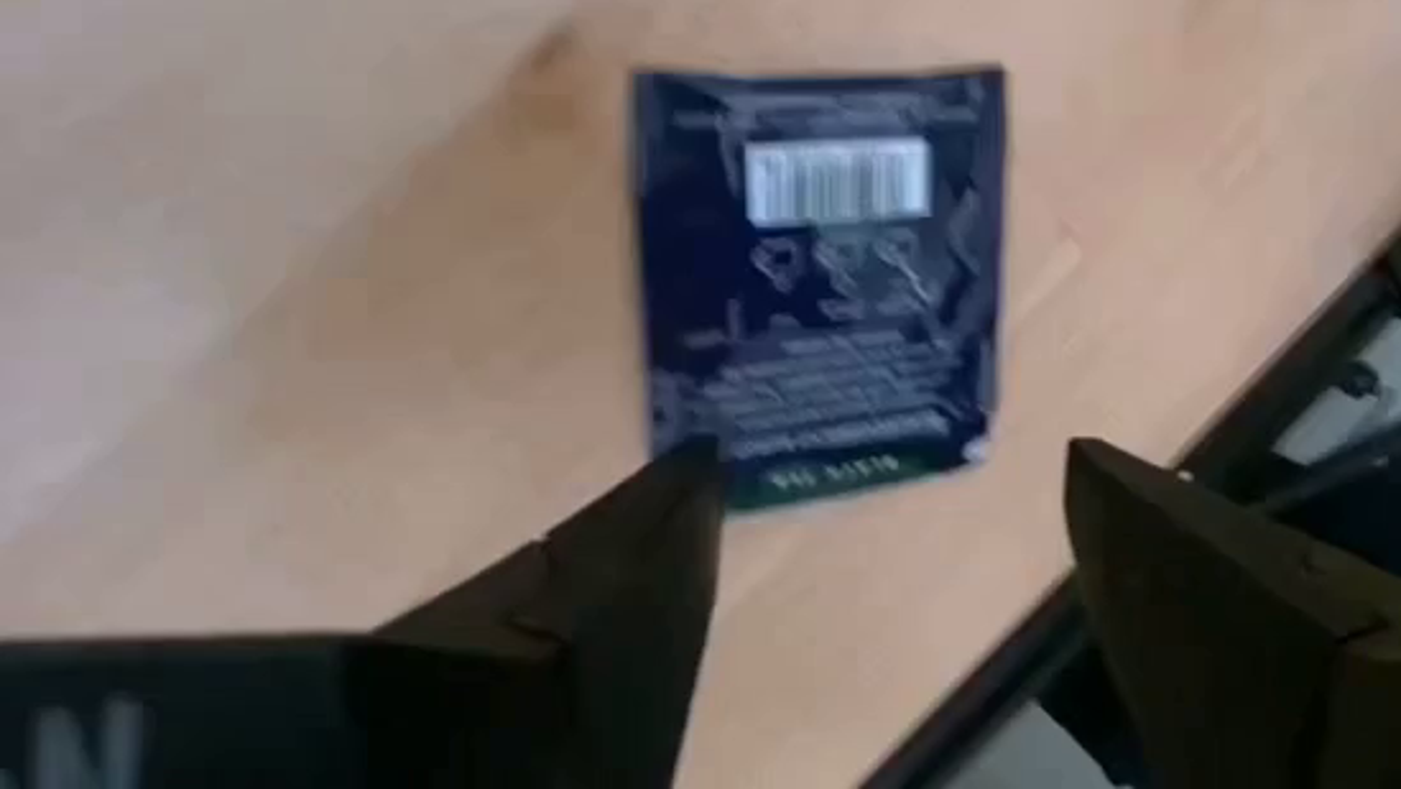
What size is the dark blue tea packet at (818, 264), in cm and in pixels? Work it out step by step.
Physical size ≈ 7.4 cm
Endpoints: (817, 79), (820, 497)
Size in the image = √((820 - 817)² + (497 - 79)²) = 418 px
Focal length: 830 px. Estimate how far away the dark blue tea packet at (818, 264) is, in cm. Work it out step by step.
Distance = focal length × physical size / size in the image = 830 × 7.4 / 418 = 14.7 cm
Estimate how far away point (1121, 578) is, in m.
0.089
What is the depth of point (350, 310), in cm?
12.0
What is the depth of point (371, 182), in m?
0.116
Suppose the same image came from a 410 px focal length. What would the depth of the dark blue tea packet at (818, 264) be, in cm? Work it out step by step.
Distance = focal length × physical size / size in the image = 410 × 7.4 / 418 = 7.3 cm
